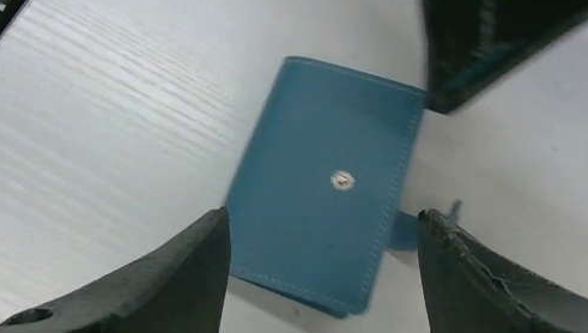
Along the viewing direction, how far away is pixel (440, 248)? Close to 11.7cm.
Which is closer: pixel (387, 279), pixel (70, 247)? That's pixel (70, 247).
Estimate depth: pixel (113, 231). About 22.9cm from the camera.
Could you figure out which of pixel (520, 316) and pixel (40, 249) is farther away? Looks like pixel (40, 249).
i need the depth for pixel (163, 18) About 24.9cm from the camera.
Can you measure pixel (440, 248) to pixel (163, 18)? 18.5cm or so.
